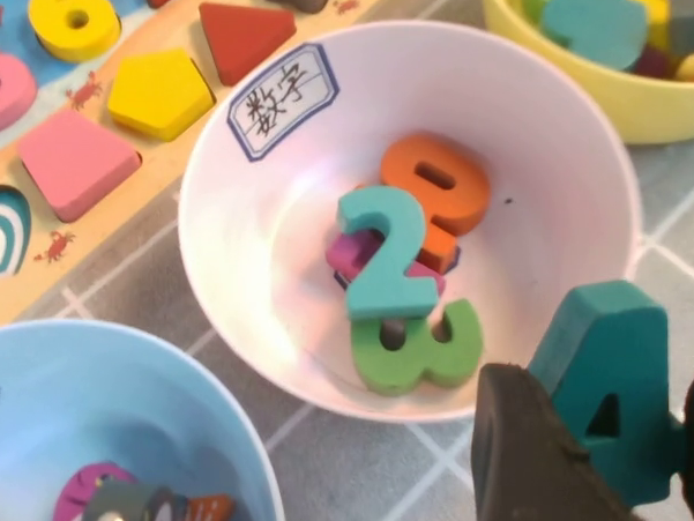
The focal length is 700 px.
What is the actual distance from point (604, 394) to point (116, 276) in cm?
17.0

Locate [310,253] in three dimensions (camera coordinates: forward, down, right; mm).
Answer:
(235, -2, -12)

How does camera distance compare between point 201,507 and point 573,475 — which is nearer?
point 573,475

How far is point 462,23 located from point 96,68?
0.142m

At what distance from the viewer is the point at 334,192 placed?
0.244 m

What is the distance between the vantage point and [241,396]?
0.213 meters

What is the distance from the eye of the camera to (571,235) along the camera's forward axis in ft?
0.700

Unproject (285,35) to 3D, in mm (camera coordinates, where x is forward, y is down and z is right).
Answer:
(273, -87, -24)

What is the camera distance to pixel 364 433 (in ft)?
0.687

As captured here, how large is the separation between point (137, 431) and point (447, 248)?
0.107 m

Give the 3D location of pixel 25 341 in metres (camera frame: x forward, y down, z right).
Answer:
(0.185, 0.021, -0.084)

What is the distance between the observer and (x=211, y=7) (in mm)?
281

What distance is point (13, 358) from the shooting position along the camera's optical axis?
0.622 feet

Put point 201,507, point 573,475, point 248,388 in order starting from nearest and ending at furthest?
point 573,475 → point 201,507 → point 248,388

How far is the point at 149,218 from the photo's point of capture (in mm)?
245

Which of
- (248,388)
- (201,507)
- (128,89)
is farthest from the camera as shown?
(128,89)

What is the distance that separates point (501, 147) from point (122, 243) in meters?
0.131

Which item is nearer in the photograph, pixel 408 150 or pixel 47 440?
pixel 47 440

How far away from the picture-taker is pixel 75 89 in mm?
271

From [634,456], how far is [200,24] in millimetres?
232

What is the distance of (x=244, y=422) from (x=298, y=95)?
0.117 meters

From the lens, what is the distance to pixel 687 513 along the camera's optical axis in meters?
0.195

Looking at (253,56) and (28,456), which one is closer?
(28,456)
